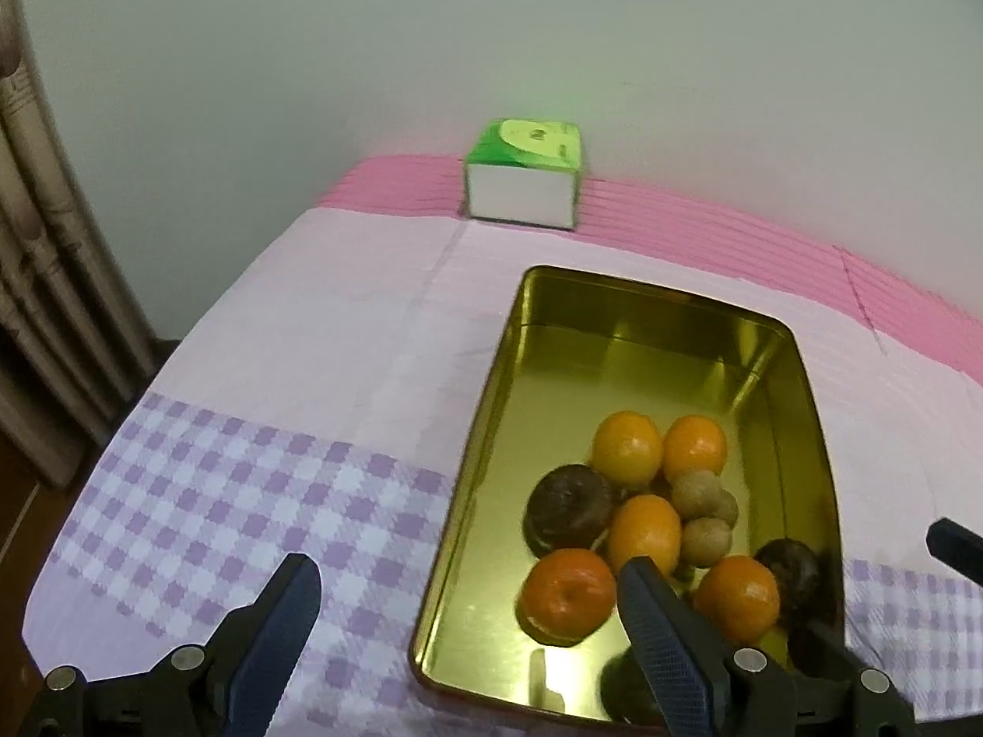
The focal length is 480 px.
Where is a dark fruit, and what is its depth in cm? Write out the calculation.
Pixel: (570, 504)
Edge pixels: (525, 515), (617, 500)
Span in the image = √((617 - 525)² + (515 - 500)²) = 93 px
Physical span ≈ 4.2 cm
Distance = focal length · physical span / span in the image = 480 · 4.2 / 93 = 21.7 cm
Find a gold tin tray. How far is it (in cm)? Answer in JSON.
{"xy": [588, 346], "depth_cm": 29.5}
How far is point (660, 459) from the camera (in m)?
0.217
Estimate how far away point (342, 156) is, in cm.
50.7
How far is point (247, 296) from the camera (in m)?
0.340
